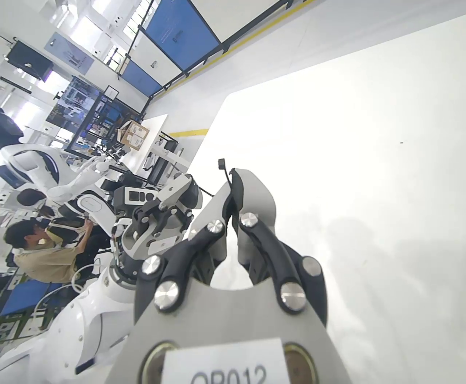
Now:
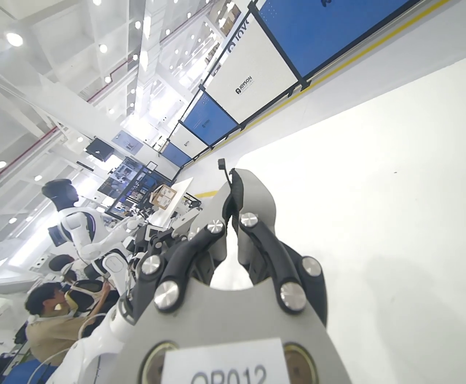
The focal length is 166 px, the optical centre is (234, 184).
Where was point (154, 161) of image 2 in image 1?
[113, 86]
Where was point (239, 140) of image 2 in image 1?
[221, 67]
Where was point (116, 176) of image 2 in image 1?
[66, 103]
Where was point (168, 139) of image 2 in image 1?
[128, 55]
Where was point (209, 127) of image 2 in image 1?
[182, 43]
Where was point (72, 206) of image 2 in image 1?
[18, 142]
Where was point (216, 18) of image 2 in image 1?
out of view
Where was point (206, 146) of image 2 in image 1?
[179, 71]
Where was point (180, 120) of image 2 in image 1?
[140, 26]
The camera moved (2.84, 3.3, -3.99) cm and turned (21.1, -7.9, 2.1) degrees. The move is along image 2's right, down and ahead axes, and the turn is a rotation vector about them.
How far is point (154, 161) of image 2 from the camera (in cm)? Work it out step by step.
In image 1: (113, 86)
Lens distortion: small
With the camera's turn undone = (113, 86) rotated by (-21.1, 7.9, -2.1) degrees = (155, 164)
Parallax in y = 164 - 161 = 3 px, too small to triangulate
Depth by eye: about 502.6 cm
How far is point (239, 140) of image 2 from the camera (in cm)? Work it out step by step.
In image 1: (221, 67)
Lens distortion: small
With the camera's turn undone = (221, 67) rotated by (-21.1, 7.9, -2.1) degrees = (242, 143)
Parallax in x = 242 - 239 = 3 px, too small to triangulate
Depth by eye: about 278.4 cm
